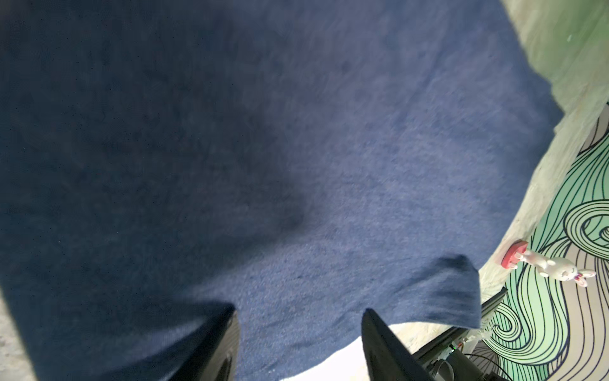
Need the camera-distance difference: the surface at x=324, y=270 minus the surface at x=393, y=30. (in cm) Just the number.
4.1
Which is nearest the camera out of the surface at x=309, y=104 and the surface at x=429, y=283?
surface at x=309, y=104
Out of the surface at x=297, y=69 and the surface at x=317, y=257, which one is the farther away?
surface at x=317, y=257
